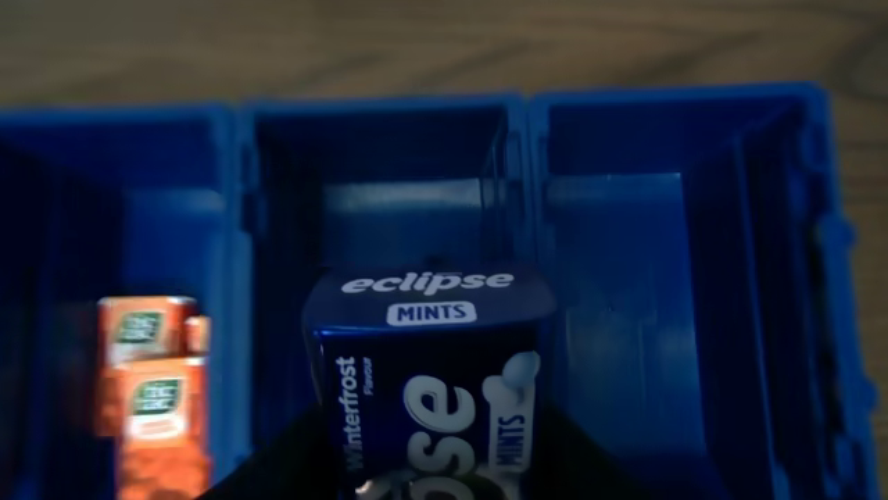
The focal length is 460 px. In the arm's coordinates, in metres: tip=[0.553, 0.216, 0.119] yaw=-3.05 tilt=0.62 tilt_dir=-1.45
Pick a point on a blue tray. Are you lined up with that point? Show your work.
Blue tray: pixel (658, 189)
Where the gripper would land if lowered straight down: (443, 393)
Gap right in the image ≈ 0.105 m
Gap up in the image ≈ 0.082 m
Image right, in the arm's axes = (cos(yaw), sin(yaw)) = (cos(-3.05), sin(-3.05)) = (-0.996, -0.091)
Image up, in the arm's axes = (-sin(yaw), cos(yaw)) = (0.091, -0.996)
Move = gap right × image right + gap up × image up = 0.105 × (-0.996, -0.091) + 0.082 × (0.091, -0.996) = (-0.097, -0.091) m
Target = tip + move = (0.553, 0.216) + (-0.097, -0.091) = (0.456, 0.125) m
Length of the move = √((-0.097)² + (-0.091)²) = 0.133 m
Lined up (within 0.02 m)? 0.133 ≥ 0.02, so no
